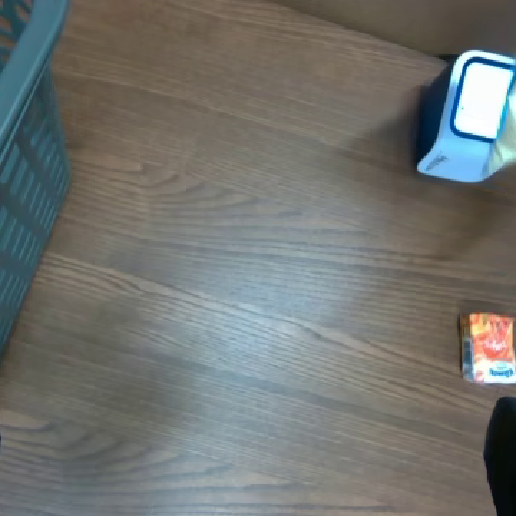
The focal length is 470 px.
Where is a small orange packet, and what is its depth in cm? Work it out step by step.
Location: (485, 328)
Endpoints: (487, 314), (490, 382)
Size in the image = sqrt((490 - 487)**2 + (382 - 314)**2) = 68 px
Real size ~ 7.4 cm
Distance from the camera = focal length * real size / size in the image = 470 * 7.4 / 68 = 51.1 cm
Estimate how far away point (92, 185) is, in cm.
50.9
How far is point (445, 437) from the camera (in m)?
0.511
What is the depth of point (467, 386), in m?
0.526
